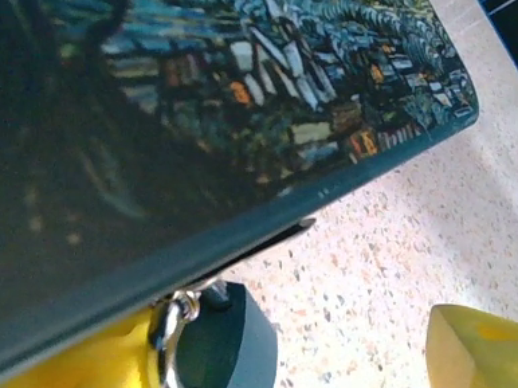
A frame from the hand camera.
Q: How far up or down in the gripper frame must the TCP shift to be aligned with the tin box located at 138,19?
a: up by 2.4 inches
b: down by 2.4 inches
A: a
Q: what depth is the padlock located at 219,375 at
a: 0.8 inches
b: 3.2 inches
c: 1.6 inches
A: b
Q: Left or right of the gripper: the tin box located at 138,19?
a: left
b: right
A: a
